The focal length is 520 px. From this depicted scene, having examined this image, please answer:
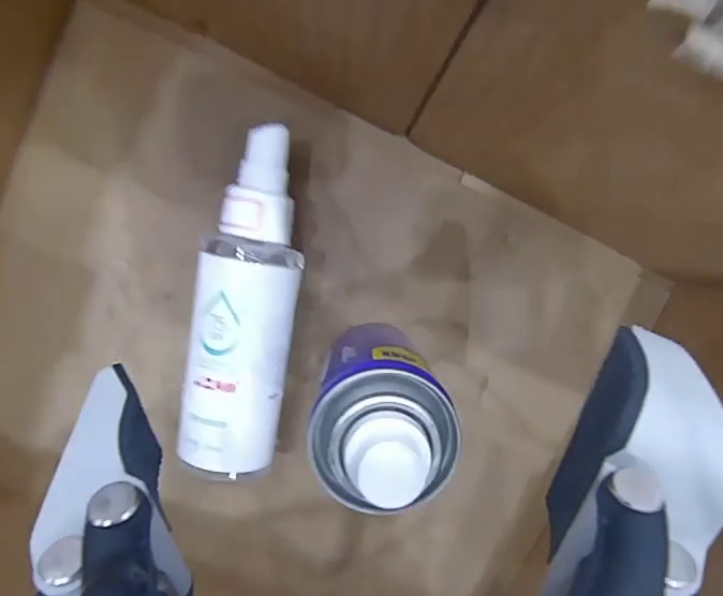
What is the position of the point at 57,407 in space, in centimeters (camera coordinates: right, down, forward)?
(-13.5, 4.9, 23.5)

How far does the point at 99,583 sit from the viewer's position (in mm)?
73

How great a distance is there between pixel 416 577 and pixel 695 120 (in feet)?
0.764

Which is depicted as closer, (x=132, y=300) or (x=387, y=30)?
(x=387, y=30)

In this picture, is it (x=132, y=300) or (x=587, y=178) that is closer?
(x=587, y=178)

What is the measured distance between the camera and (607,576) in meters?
0.065

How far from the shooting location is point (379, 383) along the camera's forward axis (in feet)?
0.469

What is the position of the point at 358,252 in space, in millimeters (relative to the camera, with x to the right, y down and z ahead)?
(-2, -20, 232)

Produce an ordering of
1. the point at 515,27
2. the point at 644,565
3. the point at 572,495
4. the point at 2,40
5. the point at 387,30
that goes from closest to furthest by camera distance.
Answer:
the point at 644,565, the point at 572,495, the point at 515,27, the point at 387,30, the point at 2,40

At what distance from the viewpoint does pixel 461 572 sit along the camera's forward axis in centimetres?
25.2

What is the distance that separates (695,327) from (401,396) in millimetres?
154

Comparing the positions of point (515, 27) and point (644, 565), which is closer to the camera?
point (644, 565)

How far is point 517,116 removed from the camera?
0.149 meters

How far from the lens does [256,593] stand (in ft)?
0.811

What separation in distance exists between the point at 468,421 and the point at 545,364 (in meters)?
0.045

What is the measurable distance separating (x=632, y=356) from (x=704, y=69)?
56mm

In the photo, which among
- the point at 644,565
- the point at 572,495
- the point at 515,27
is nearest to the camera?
the point at 644,565

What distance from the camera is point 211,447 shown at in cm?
19.2

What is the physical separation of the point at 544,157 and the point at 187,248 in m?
0.151

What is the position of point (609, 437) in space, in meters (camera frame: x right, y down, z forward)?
(0.040, 0.022, 0.080)

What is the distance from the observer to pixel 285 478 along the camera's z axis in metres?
0.245

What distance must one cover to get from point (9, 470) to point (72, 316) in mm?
77

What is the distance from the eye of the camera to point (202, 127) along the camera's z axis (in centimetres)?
22.3
